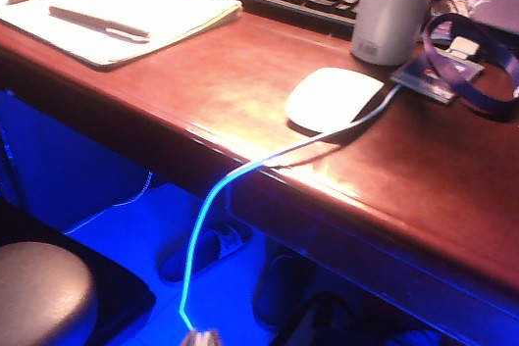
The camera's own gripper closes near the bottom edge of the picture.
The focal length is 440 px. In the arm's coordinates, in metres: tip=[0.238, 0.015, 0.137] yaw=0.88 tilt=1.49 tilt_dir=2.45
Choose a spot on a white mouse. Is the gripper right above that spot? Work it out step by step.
White mouse: pixel (331, 98)
Going straight down, the gripper lands: below the picture
Error right in the picture ≈ 0.082 m
Error up in the picture ≈ 0.288 m
Picture right, in the arm's axes = (cos(yaw), sin(yaw)) = (cos(0.88), sin(0.88)) = (0.637, 0.771)
Picture up, in the arm's axes = (-sin(yaw), cos(yaw)) = (-0.771, 0.637)
Move = error right · picture right + error up · picture up = 0.082 · (0.637, 0.771) + 0.288 · (-0.771, 0.637) = (-0.170, 0.247) m
Goal = tip + move = (0.238, 0.015) + (-0.170, 0.247) = (0.068, 0.262) m
Distance to move = √((-0.170)² + 0.247²) = 0.300 m
Lined up (within 0.02 m)? 0.300 ≥ 0.02, so no
